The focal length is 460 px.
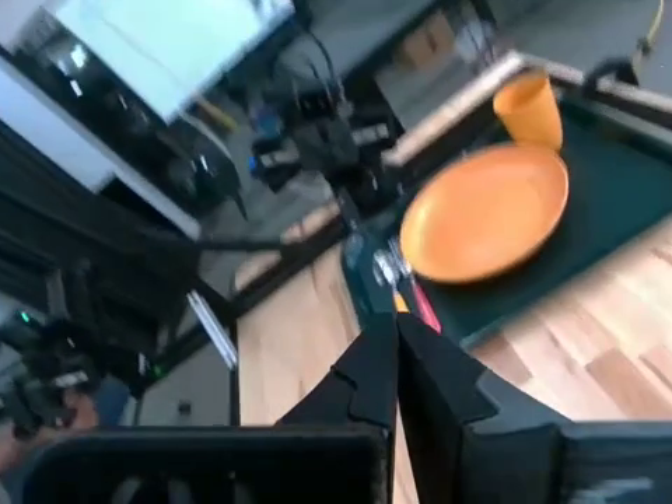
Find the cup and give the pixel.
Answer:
(525, 108)

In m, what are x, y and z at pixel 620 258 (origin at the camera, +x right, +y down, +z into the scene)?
(0.314, 0.007, 0.483)

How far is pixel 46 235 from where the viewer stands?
2653 millimetres

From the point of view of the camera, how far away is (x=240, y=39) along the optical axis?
2688 mm

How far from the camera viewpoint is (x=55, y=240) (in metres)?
2.69

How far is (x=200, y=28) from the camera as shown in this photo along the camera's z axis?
8.733 feet

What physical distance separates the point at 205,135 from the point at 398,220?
8.818 feet

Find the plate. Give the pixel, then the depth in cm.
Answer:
(485, 210), 65.2 cm

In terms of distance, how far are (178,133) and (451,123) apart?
2.79 m

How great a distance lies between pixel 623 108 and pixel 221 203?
347.8cm

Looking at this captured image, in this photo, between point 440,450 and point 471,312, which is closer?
point 440,450

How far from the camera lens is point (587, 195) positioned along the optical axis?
1.845ft

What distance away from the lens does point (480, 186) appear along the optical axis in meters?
0.69

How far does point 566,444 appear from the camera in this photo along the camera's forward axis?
3.5cm

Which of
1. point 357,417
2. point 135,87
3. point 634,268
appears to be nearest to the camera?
point 357,417

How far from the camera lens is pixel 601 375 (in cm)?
41.9

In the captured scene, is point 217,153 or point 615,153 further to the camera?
point 217,153

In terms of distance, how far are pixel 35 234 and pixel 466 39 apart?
9.417ft

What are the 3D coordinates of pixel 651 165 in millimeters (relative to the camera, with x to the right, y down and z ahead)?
(383, -104, 530)
